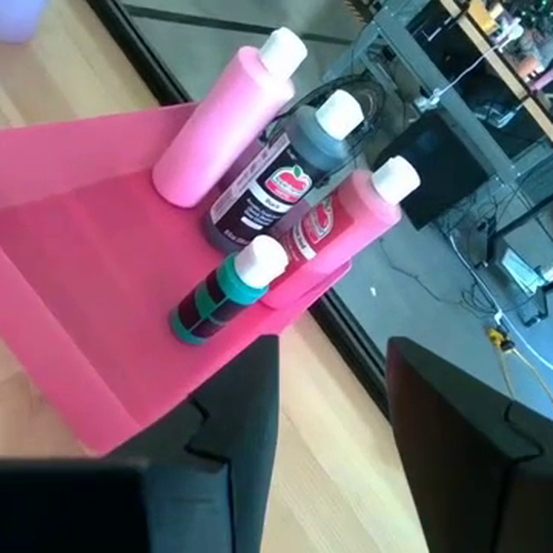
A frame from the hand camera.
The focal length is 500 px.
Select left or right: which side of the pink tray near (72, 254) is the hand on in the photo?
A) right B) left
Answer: A
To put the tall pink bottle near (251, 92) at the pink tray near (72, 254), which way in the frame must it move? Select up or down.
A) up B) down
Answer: B
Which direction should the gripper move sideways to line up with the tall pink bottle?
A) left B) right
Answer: A
